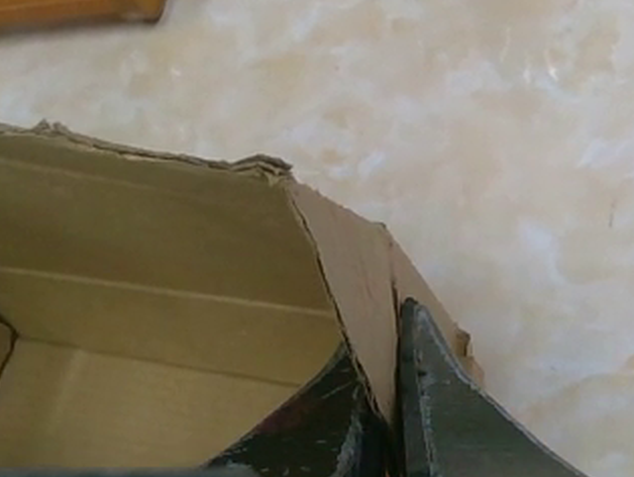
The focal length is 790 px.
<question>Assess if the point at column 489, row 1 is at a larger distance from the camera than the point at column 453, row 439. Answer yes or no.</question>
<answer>Yes.</answer>
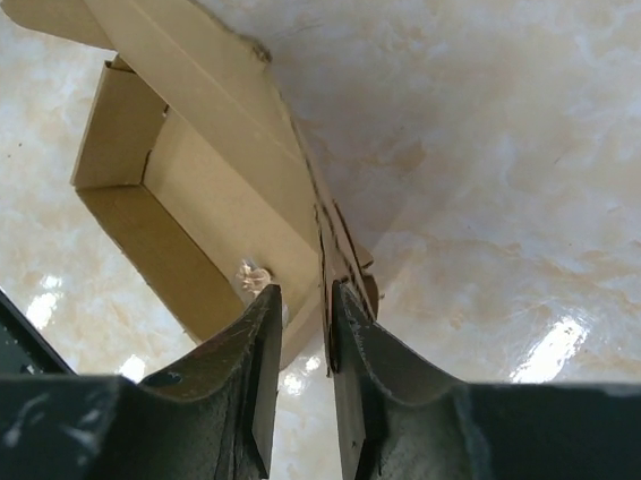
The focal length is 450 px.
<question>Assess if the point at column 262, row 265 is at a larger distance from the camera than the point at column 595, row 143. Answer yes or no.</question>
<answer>Yes.</answer>
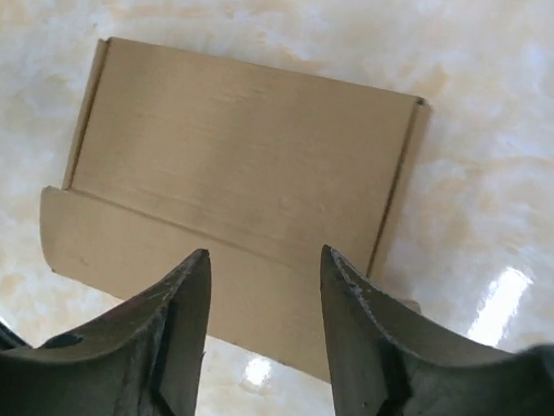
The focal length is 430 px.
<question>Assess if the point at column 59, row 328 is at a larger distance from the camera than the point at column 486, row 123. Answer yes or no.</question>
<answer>Yes.</answer>
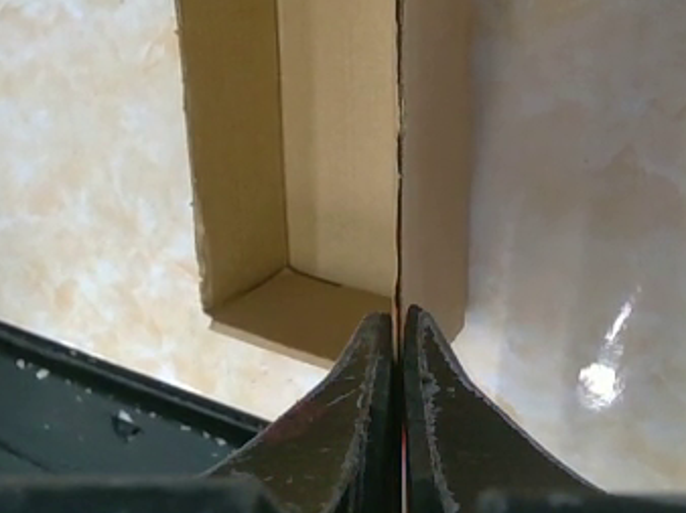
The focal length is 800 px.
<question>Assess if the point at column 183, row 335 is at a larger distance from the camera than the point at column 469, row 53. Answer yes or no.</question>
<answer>Yes.</answer>
